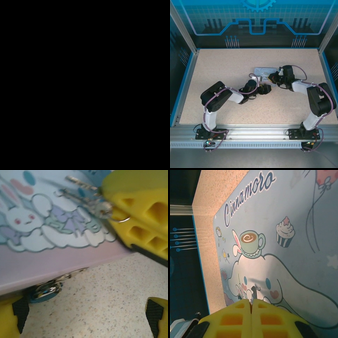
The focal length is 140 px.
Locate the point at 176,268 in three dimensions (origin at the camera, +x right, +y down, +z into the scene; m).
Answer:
(-0.394, 0.072, 0.679)

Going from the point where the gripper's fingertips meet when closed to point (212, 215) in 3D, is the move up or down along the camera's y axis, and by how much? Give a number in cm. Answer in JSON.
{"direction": "up", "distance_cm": 15.7}

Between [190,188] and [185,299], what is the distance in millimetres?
533

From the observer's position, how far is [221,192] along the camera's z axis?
0.34 metres

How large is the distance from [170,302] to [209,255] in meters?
0.36

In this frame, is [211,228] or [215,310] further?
[215,310]

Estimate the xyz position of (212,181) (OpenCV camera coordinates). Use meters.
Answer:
(-0.121, -0.210, 0.391)

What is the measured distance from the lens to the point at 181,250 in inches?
27.67

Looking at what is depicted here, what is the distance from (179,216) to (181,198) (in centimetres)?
10.9

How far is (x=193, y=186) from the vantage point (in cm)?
58.2

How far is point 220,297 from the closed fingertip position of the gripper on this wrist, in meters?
0.40

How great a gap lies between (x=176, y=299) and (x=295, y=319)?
0.74 meters

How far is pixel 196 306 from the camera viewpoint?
0.70 m

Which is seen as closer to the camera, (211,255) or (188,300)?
(211,255)

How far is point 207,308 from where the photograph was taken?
2.375 feet

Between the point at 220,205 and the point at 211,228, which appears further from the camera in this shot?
the point at 211,228

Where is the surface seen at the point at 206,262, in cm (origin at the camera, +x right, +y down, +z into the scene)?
(-19.7, 3.7, 56.8)

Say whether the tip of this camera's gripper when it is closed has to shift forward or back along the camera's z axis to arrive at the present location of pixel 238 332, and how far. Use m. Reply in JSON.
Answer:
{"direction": "back", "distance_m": 0.033}

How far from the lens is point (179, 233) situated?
2.332 ft

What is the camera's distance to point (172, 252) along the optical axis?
2.233 ft

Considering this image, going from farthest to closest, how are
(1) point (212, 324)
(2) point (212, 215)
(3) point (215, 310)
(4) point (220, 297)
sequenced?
(3) point (215, 310), (4) point (220, 297), (2) point (212, 215), (1) point (212, 324)

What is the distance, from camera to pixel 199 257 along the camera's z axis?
2.407 ft

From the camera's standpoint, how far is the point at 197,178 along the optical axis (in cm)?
53.1

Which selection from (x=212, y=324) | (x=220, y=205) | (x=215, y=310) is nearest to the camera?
(x=212, y=324)

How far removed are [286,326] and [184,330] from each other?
10.7cm

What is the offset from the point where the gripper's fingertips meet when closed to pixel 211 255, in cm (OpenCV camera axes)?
(-15.2, -3.1, 39.7)

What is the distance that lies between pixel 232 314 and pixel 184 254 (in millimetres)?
729
